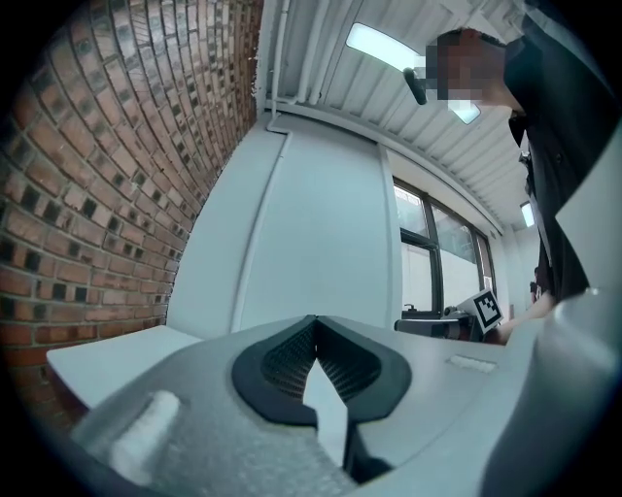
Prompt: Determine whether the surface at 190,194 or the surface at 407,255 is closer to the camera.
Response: surface at 190,194

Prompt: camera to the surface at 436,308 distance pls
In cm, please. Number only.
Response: 129

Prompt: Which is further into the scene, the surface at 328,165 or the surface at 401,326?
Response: surface at 328,165

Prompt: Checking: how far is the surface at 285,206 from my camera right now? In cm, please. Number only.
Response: 91

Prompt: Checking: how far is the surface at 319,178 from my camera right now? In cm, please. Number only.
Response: 105

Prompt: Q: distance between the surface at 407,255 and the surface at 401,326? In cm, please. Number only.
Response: 156

